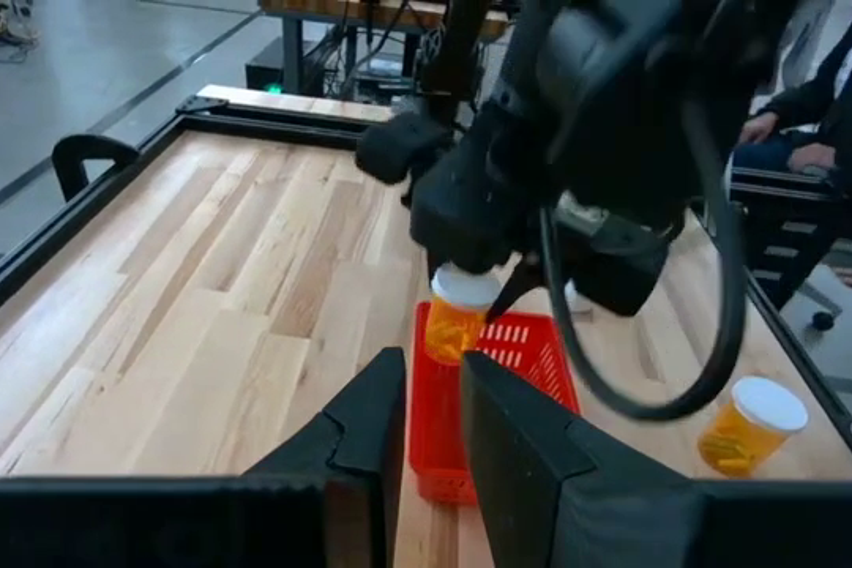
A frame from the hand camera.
To move the white cap at pixel (769, 403) onto the spot of the pill bottle at pixel (467, 292) by the shortest path, which way does it go in the image, left or right?
Left.
If your gaze crosses the photo side to side and lands on the white cap at pixel (769, 403) earlier than the pill bottle at pixel (467, 292), which edge is it heading toward, left or right?
Left.
In OpenGL-style texture coordinates with v = 0 at the bottom of the image, which has the smaller v, the white cap at pixel (769, 403) or the pill bottle at pixel (467, 292)?
The white cap.
Which of the white cap at pixel (769, 403) or the pill bottle at pixel (467, 292) sits with a smaller gap to the image's upper border?
The pill bottle.
